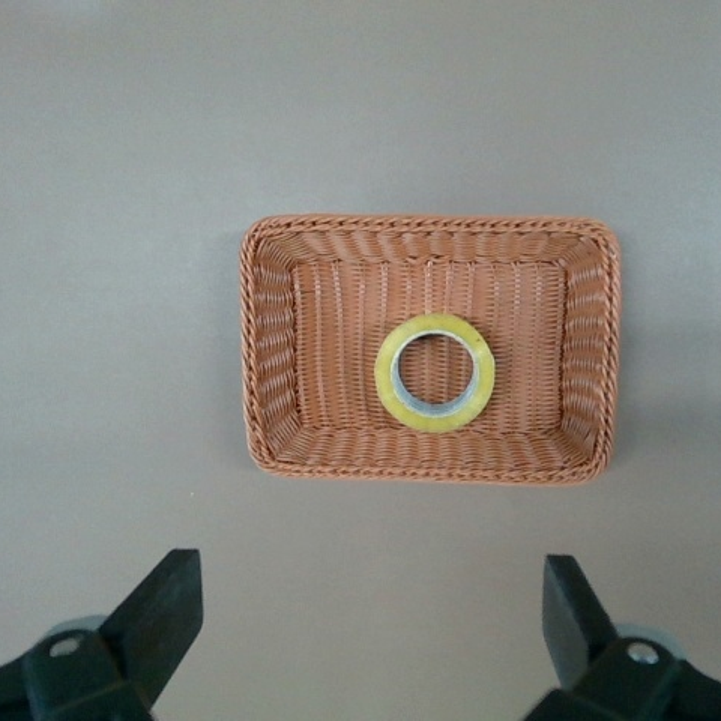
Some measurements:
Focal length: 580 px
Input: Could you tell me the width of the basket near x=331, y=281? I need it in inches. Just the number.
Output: 9.6
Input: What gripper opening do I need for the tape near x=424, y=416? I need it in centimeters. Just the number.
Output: 11.3
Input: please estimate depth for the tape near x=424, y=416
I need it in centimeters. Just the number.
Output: 55.8
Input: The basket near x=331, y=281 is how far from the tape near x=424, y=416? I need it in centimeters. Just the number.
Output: 16.7
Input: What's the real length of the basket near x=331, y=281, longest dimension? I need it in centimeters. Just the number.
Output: 34.4
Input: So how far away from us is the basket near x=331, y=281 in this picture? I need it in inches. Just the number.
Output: 23.3
